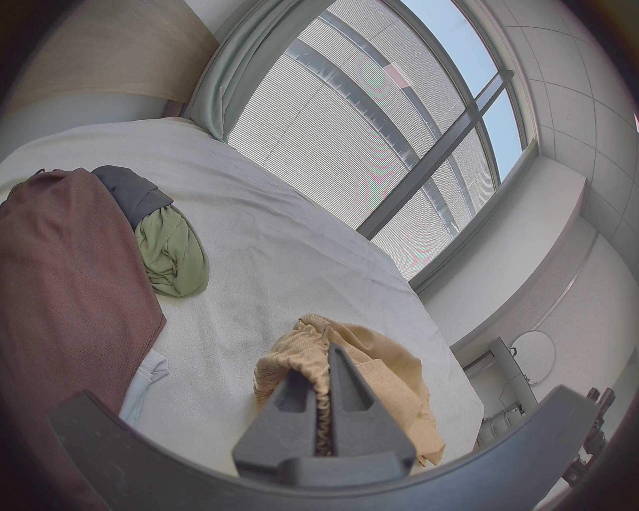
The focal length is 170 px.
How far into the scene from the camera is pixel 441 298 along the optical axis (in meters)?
1.684

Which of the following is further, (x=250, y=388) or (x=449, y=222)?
(x=449, y=222)

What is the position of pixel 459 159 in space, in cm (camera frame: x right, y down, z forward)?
(128.9, -88.3, 117.4)

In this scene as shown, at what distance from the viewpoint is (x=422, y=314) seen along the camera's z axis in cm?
90.6

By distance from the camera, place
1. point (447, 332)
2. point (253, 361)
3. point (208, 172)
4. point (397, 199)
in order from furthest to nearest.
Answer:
1. point (447, 332)
2. point (397, 199)
3. point (208, 172)
4. point (253, 361)

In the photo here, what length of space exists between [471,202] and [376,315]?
1.951 meters

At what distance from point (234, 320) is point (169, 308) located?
0.086m

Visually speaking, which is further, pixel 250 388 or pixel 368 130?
pixel 368 130

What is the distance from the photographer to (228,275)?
0.849 ft

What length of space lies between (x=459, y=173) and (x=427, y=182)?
43.2 centimetres

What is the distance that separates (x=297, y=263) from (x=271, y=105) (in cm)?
101.9

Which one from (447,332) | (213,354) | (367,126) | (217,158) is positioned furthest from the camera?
(447,332)

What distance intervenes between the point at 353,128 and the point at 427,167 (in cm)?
68.8

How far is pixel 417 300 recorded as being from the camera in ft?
3.598

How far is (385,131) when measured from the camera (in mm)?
1052

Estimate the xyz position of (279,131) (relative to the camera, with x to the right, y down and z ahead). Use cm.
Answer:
(-25.0, -77.4, 92.1)

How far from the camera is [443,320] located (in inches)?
62.33

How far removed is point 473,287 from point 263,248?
211.0 cm

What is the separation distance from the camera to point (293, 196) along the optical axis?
87.5cm

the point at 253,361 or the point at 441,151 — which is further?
the point at 441,151

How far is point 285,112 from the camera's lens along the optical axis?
2.801 feet

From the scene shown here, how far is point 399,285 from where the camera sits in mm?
1010

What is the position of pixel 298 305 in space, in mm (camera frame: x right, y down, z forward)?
(-39, 94, 321)
